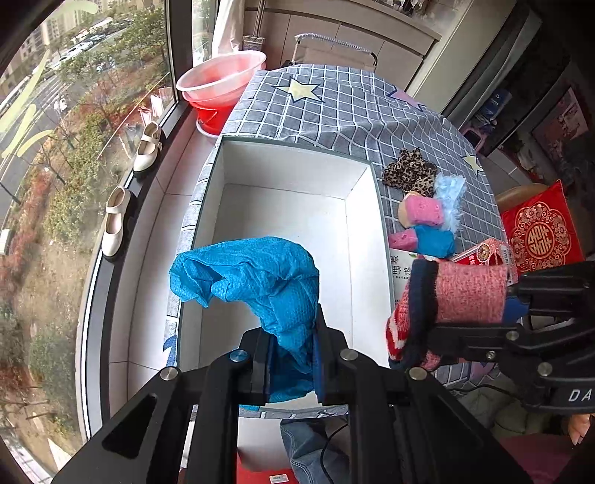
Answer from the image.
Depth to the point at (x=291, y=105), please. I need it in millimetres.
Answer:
437 millimeters
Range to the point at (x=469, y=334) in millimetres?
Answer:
79 millimeters
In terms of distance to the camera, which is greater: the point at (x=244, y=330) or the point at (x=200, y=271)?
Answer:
the point at (x=244, y=330)
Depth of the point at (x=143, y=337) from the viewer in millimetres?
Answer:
690 millimeters
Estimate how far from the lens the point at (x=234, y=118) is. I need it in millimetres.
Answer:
403 millimeters
